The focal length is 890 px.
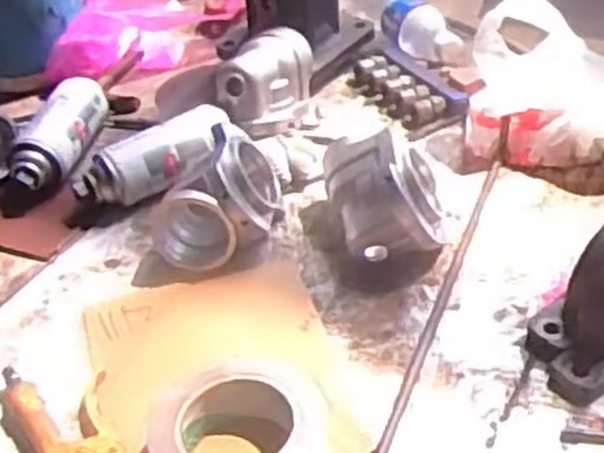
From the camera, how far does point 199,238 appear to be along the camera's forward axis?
84.3 cm

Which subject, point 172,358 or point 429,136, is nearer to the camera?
point 172,358

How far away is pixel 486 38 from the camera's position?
871mm

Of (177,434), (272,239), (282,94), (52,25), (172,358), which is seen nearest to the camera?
(177,434)

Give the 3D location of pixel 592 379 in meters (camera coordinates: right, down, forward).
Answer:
(0.215, 0.113, 0.650)

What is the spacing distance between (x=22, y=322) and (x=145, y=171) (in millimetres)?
185

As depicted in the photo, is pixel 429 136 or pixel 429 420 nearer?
pixel 429 420

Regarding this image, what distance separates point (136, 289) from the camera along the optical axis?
782 mm

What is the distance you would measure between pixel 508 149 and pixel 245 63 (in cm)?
27.8

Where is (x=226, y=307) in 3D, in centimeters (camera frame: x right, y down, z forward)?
(-6.2, 6.7, 73.8)

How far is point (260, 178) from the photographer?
2.639 ft

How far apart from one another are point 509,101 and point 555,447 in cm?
38.5

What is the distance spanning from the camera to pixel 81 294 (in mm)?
779

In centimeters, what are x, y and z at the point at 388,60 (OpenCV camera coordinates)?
(10.0, -19.2, 101.8)

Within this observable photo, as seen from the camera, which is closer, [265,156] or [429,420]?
[429,420]

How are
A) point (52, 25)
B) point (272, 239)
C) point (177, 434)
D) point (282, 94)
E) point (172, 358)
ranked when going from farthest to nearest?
point (52, 25), point (282, 94), point (272, 239), point (172, 358), point (177, 434)

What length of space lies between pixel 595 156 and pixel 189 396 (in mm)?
475

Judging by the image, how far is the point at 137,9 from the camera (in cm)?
105.4

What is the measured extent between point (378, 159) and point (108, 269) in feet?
0.867

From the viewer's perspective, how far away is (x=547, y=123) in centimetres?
87.1

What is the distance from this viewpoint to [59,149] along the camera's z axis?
883mm

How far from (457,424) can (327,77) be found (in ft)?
1.652

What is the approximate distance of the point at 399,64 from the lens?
1.007 m
